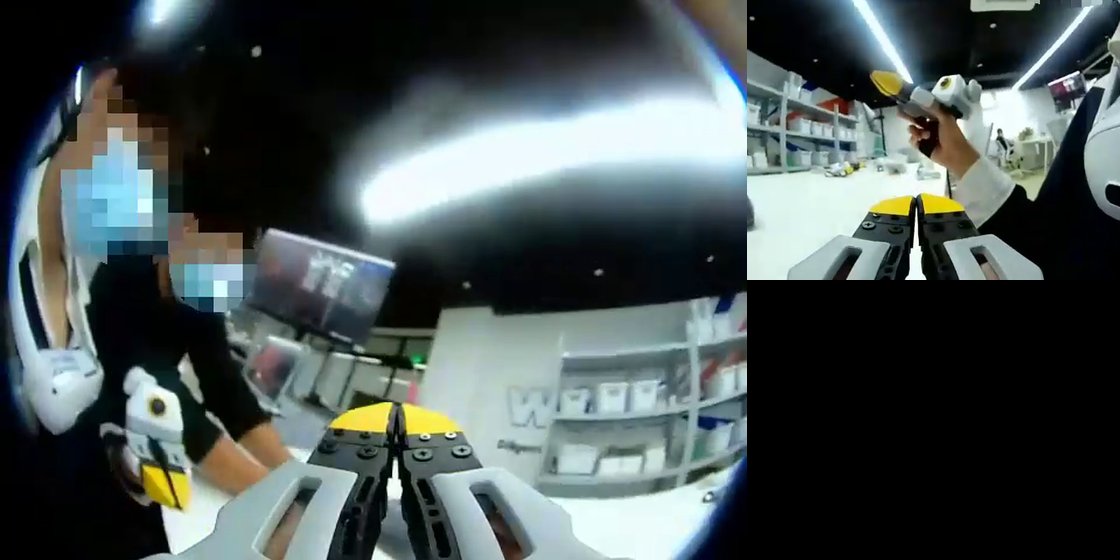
- Tell me the distance between the white table at <809, 229> and the spot at <986, 90>. (in feet)
- 20.6 ft
- The spot at <1038, 33>: less than 20 ft from camera?
- yes
- Depth estimate for the white table at <809, 229>, please. (in feet)
- 0.8 ft
- depth of the spot at <785, 88>
(in feet)
- 6.2 ft
- Is the spot at <790, 191> more distant from the camera than 1.1 ft?
- yes
- Tell me which of the spot at <795, 99> and the spot at <962, 38> sits nearer to the lens.
- the spot at <795, 99>
- What depth would a depth sensor at the camera report for the spot at <986, 90> in feet?
- 19.3 ft
- distance from camera to the spot at <793, 115> in feet?
- 8.9 ft
